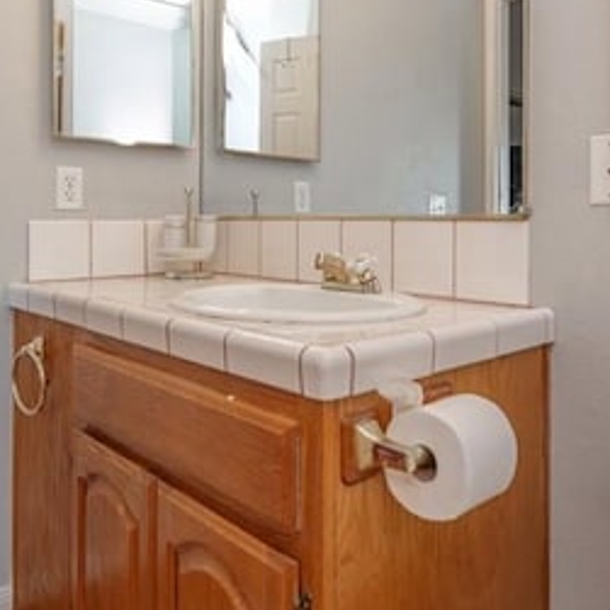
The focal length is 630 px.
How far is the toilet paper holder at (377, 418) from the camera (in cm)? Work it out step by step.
Opposite edges: (445, 379), (346, 485)
Actual size ≈ 17.1 cm
Size in pixels = √((445 - 346)² + (485 - 379)²) = 145 px
Depth = focal length × actual size / size in pixels = 630 × 17.1 / 145 = 74.3 cm
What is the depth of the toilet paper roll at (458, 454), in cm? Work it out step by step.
Opposite edges: (385, 471), (516, 471)
Actual size ≈ 14.4 cm
Size in pixels = 516 - 385 = 131 px
Depth = focal length × actual size / size in pixels = 630 × 14.4 / 131 = 69.3 cm
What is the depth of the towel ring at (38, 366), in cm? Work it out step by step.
Opposite edges: (26, 341), (32, 416)
Actual size ≈ 16.1 cm
Size in pixels = √((32 - 26)² + (416 - 341)²) = 75 px
Depth = focal length × actual size / size in pixels = 630 × 16.1 / 75 = 135.2 cm
